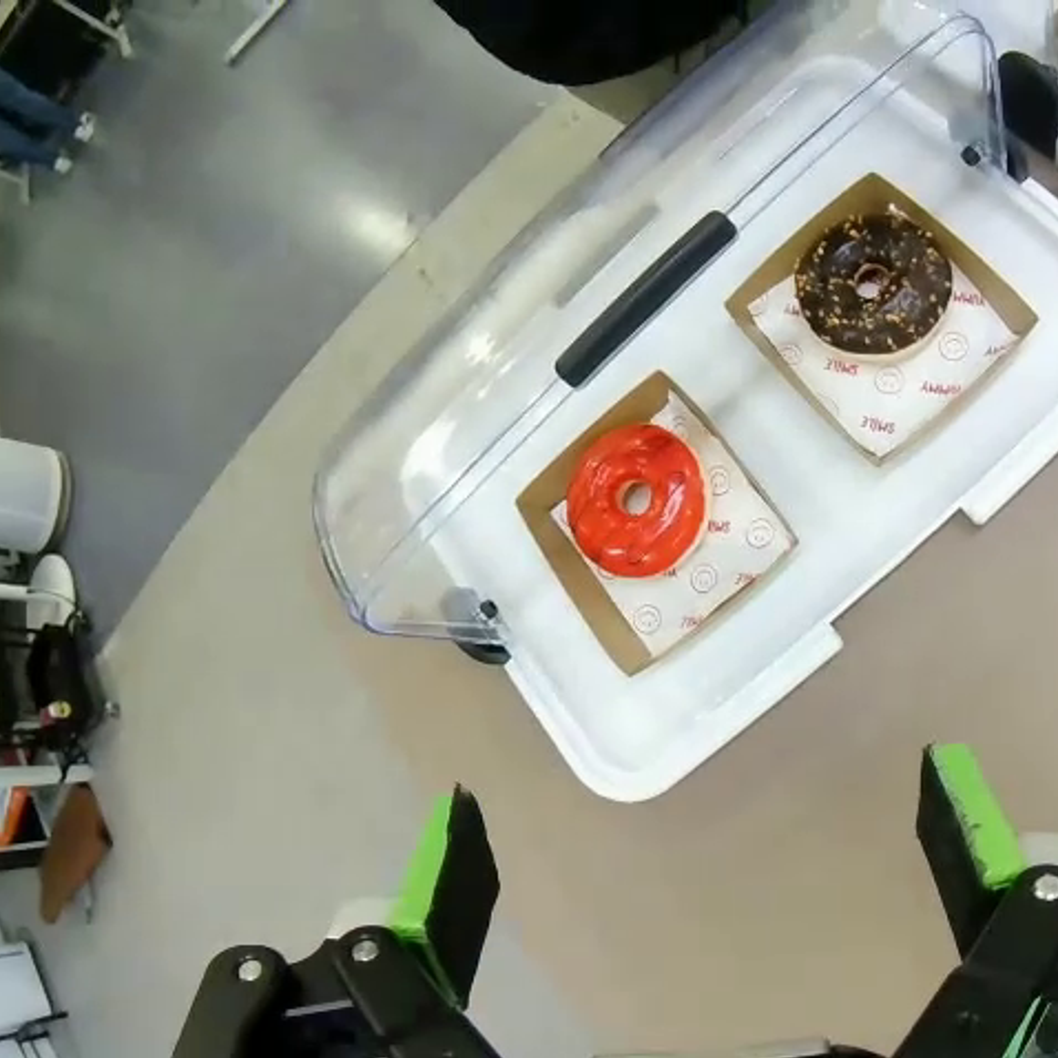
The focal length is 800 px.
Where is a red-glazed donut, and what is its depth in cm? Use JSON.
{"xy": [636, 454], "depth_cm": 48.4}
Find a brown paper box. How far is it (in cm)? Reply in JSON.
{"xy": [873, 193], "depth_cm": 44.8}
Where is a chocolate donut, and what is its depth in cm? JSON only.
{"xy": [877, 277], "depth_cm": 44.4}
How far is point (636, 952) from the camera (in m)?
0.483
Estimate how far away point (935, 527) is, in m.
0.425
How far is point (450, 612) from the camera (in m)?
0.507
